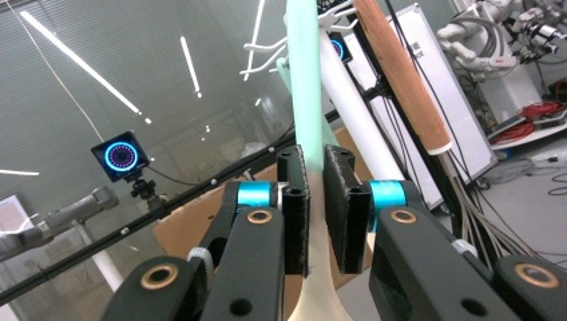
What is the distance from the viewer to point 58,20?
7.550 feet

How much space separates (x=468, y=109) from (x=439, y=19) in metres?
1.29

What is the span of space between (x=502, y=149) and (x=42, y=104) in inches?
142.35

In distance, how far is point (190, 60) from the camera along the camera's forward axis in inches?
100.78

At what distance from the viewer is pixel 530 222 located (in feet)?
4.98

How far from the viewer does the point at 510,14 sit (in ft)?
7.65

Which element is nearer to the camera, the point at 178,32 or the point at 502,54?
the point at 502,54

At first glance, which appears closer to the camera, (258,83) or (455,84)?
(455,84)

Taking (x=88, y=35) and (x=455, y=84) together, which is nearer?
(x=455, y=84)

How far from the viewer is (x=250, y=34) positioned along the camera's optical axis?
272.3 centimetres

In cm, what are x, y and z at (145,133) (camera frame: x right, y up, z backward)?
(-116.5, 22.3, -243.1)

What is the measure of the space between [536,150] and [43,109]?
375.3 cm

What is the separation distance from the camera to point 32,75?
7.298 ft

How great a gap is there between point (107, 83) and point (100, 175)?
757 millimetres

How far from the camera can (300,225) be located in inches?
3.14

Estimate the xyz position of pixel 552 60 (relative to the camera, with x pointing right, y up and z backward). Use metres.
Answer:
(2.286, 0.840, -2.457)

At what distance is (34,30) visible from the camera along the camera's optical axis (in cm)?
225.4

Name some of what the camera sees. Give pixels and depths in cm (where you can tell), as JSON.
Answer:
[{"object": "mint-green handle", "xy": [304, 80]}, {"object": "wooden handle", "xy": [401, 74], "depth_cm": 19.3}]
